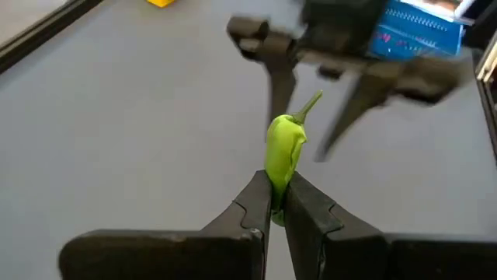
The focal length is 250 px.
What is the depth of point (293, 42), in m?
0.21
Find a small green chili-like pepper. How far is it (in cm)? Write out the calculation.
Position in the image: (287, 138)
Opposite edges: (266, 147), (299, 157)
Size in pixels = sqrt((299 - 266)^2 + (157 - 147)^2) = 34 px
Real size ≈ 1.3 cm
Distance = focal length * real size / size in pixels = 250 * 1.3 / 34 = 9.6 cm
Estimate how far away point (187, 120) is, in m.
0.34
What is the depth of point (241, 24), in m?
0.23
